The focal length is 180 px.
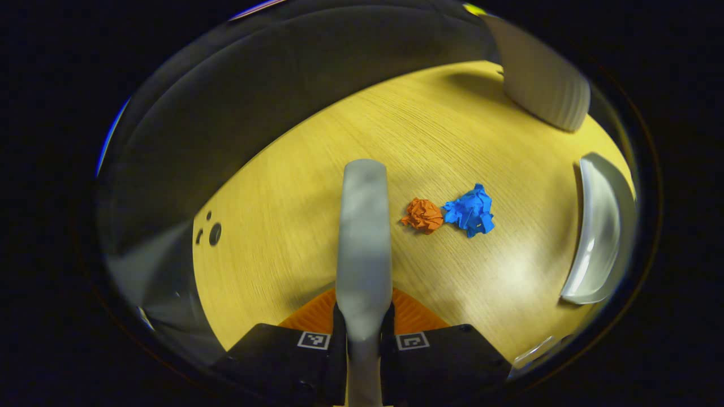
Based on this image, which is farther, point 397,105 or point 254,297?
point 397,105

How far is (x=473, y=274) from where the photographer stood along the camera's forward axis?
136 mm

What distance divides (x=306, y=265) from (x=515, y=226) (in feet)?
0.774

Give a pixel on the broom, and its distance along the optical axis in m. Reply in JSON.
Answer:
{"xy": [362, 237], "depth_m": 0.118}

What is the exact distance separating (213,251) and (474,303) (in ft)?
1.421

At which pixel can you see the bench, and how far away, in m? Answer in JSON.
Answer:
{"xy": [317, 186], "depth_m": 0.237}

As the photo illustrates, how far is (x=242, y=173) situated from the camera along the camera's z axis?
32.8 cm

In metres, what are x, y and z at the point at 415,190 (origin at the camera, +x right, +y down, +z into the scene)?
(0.058, -0.022, 0.191)

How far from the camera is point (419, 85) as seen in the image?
27.4 centimetres

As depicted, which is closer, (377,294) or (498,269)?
(377,294)

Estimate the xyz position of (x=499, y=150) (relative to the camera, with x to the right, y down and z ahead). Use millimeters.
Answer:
(177, -84, 173)

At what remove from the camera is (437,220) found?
0.154 m

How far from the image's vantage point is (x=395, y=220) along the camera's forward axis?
0.602 feet

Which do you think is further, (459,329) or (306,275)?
(306,275)

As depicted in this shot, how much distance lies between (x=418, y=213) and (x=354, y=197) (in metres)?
0.066

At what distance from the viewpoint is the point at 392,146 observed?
0.743 feet

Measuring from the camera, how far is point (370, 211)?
5.00 inches

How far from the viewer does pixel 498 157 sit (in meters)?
0.171

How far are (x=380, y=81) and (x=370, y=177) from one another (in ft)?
1.034
